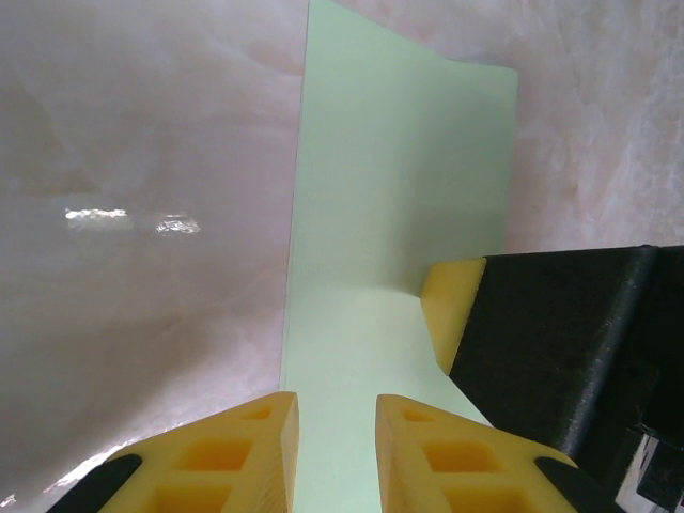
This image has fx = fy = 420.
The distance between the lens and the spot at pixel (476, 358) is 5 inches.
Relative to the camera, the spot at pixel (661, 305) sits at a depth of 3 inches.
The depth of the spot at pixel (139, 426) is 4 inches.
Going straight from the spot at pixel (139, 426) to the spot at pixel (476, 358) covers 3 inches.
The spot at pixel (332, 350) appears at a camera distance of 5 inches.
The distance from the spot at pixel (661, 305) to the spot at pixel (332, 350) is 3 inches.
